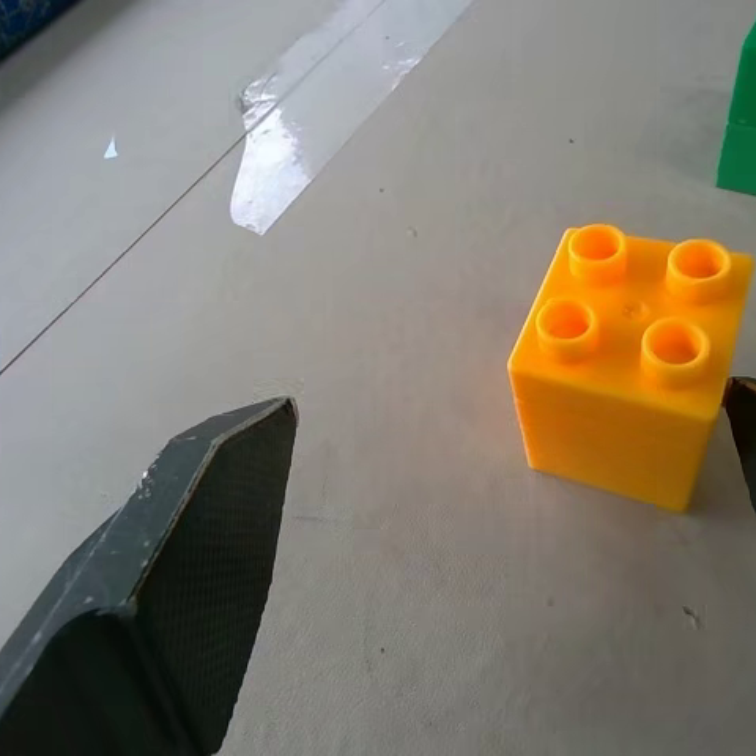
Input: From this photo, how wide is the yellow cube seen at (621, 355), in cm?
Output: 3.1 cm
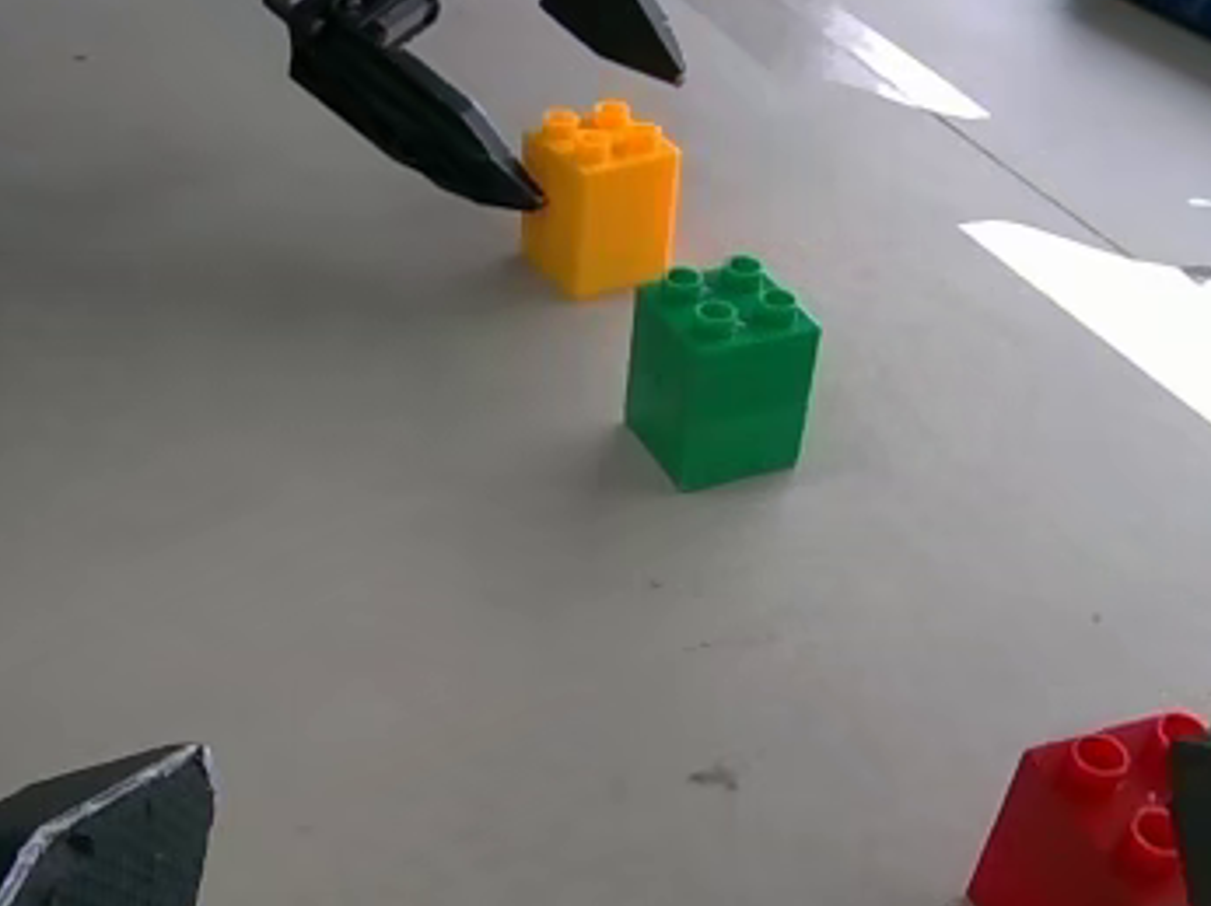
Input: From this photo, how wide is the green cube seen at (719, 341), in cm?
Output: 4.0 cm
